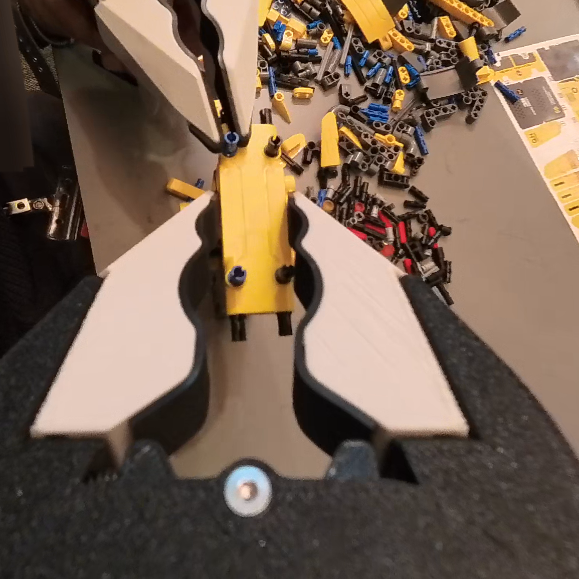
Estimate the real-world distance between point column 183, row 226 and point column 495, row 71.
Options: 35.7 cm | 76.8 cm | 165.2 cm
35.7 cm
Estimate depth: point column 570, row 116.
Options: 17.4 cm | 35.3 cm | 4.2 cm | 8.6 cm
35.3 cm
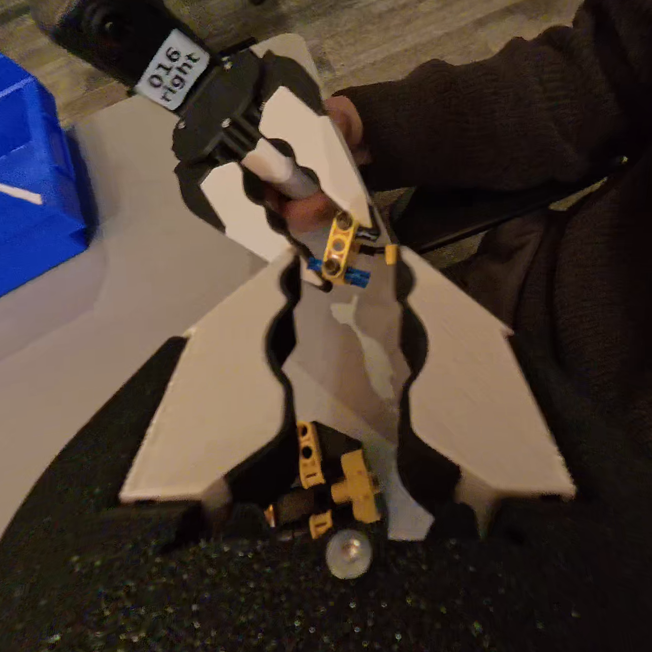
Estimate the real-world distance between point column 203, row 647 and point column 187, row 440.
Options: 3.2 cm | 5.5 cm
3.2 cm
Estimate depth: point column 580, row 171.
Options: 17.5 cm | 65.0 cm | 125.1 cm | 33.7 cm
33.7 cm
